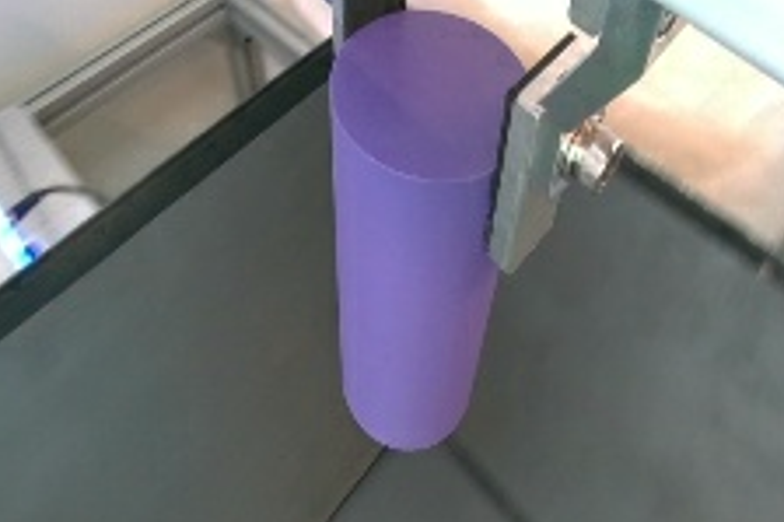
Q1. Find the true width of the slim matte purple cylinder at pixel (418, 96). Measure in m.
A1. It's about 0.040 m across.

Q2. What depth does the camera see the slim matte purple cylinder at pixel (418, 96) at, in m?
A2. Depth: 0.139 m.

